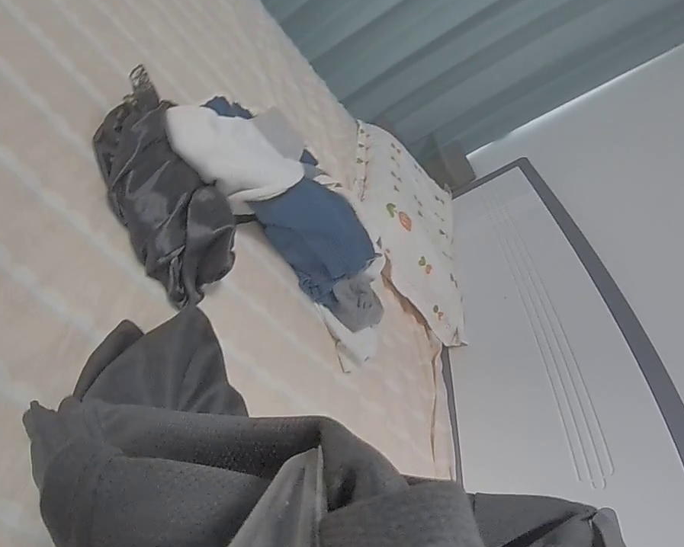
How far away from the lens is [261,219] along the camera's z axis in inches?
20.22

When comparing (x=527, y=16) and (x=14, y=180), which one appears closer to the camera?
(x=14, y=180)

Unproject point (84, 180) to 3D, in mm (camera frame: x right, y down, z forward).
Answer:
(-248, -87, 331)

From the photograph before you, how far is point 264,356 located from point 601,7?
1.774 metres

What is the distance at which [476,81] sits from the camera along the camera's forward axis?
148.7 centimetres

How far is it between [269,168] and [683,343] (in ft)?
2.611

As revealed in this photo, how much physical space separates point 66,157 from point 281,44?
35.86 inches

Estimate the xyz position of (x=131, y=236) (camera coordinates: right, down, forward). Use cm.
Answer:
(-20.3, -3.5, 35.1)

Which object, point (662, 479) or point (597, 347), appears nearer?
point (662, 479)

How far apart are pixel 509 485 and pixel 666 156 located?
1.002m

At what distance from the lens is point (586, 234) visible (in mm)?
950

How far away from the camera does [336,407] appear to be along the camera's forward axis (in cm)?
53.0

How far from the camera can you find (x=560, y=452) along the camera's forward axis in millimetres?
625

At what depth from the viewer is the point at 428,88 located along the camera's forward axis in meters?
1.529

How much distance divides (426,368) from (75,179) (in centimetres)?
75.6

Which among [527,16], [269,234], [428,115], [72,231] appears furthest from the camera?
[428,115]

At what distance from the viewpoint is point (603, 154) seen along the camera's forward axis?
1.113m

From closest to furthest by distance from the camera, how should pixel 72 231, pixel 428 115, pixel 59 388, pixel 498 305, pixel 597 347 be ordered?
1. pixel 59 388
2. pixel 72 231
3. pixel 597 347
4. pixel 498 305
5. pixel 428 115

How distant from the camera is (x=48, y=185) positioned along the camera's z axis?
0.968 feet

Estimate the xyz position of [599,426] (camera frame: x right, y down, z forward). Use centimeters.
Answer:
(45.8, 27.5, 60.9)

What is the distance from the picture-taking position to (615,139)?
3.680ft

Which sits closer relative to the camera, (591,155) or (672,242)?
(672,242)

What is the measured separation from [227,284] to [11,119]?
287mm
